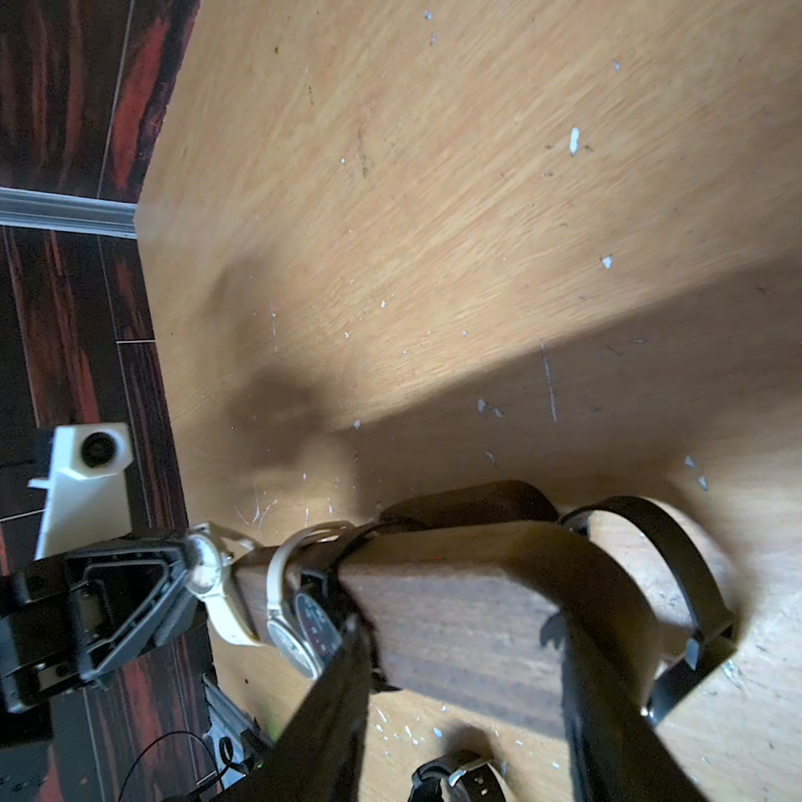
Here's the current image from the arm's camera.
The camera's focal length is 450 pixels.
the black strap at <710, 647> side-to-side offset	3 in right
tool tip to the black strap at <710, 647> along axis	1 in
